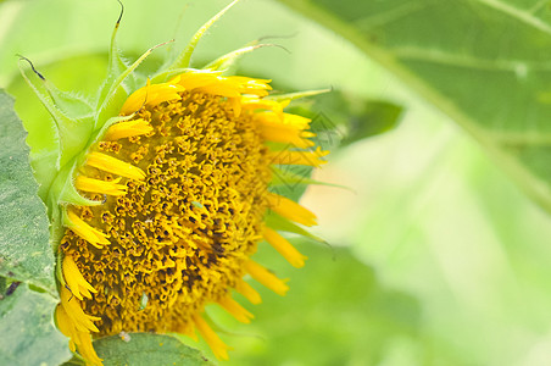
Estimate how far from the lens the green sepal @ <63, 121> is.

52.9 centimeters

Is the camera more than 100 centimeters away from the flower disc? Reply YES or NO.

NO

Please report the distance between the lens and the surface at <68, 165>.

54.0 centimeters

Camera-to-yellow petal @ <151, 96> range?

54.0 centimeters

